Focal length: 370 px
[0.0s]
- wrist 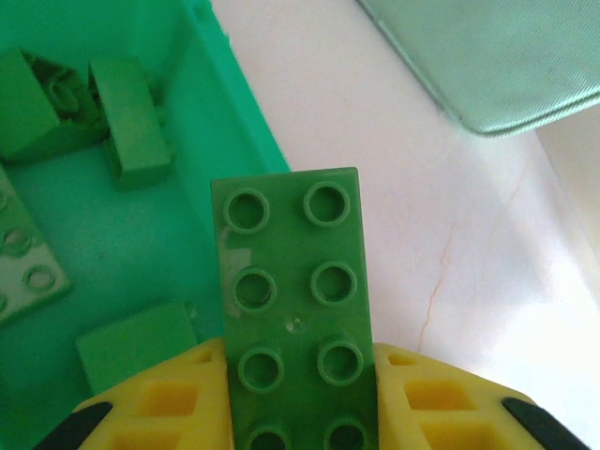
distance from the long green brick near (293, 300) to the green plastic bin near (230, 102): 0.078 meters.
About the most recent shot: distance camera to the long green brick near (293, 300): 0.079 meters.
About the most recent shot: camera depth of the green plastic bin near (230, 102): 0.126 meters.
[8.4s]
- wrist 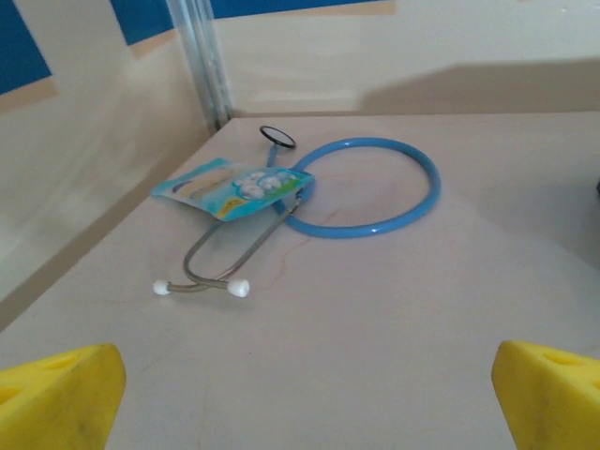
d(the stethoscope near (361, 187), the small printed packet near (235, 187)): 0.118 meters.
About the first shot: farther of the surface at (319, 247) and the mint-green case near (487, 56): The mint-green case near (487, 56).
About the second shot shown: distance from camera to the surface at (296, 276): 0.265 meters.
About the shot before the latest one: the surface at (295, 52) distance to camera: 0.239 meters.
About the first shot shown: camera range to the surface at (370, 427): 0.077 meters.
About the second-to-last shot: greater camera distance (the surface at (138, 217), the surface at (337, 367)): The surface at (138, 217).
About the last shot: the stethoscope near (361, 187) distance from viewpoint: 0.349 meters.
